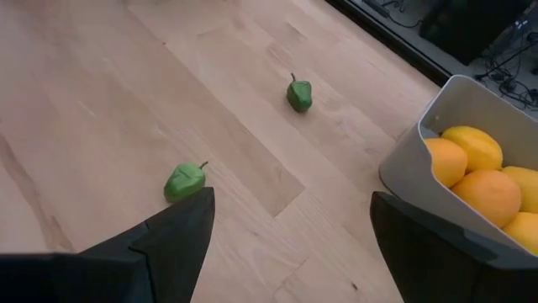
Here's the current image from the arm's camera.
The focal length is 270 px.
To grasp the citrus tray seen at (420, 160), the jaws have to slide right.
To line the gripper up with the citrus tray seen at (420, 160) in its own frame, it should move 5.0 inches right and 1.5 inches down.
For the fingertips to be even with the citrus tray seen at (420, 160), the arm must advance 5.4 inches.
